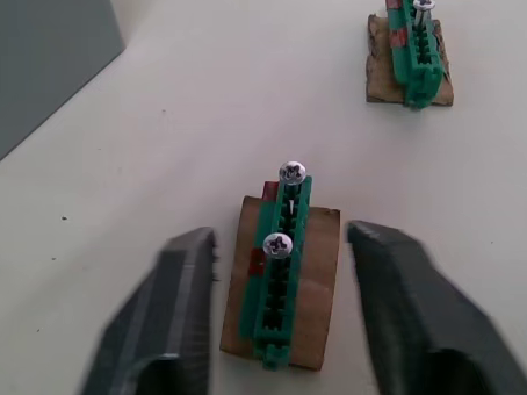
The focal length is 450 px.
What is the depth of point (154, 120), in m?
0.143
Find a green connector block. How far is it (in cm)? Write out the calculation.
Pixel: (416, 55)
Endpoints: (391, 48), (436, 39)
Apparent span = √((436 - 391)² + (48 - 39)²) = 46 px
Real span ≈ 1.4 cm
Distance from the camera = focal length · real span / apparent span = 450 · 1.4 / 46 = 13.7 cm
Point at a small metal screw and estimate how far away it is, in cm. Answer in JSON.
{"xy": [276, 245], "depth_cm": 10.2}
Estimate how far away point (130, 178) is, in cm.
13.4
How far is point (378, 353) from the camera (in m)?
0.082
